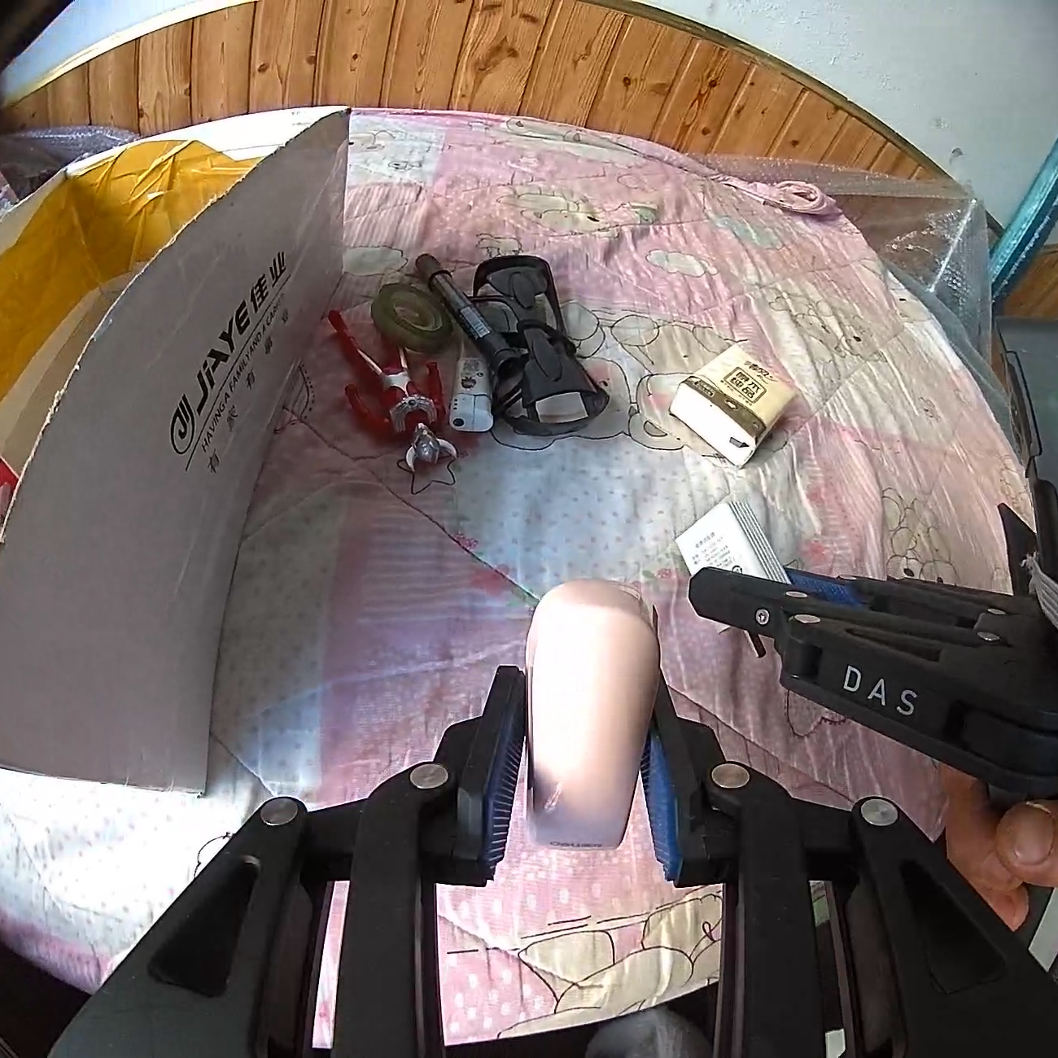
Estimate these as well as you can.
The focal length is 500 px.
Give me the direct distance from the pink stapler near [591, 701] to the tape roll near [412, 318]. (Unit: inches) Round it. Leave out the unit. 9
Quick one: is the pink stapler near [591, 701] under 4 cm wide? Yes
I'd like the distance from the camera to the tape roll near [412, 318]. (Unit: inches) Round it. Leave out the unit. 10
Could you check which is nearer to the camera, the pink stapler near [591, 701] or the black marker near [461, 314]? pink stapler
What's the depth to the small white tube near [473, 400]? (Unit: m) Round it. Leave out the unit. 0.22
